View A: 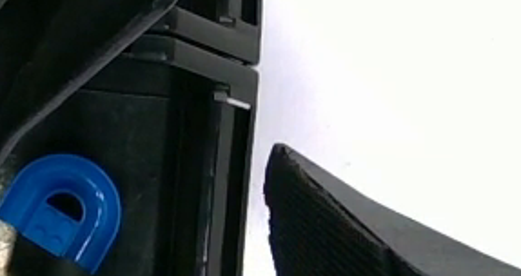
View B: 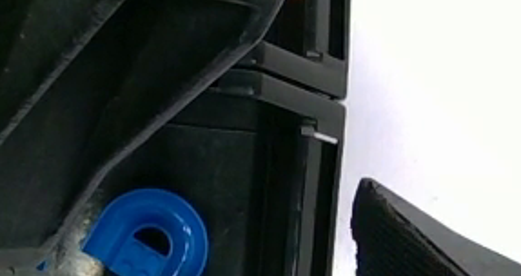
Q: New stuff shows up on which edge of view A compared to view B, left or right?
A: Right
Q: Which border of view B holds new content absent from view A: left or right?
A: Left
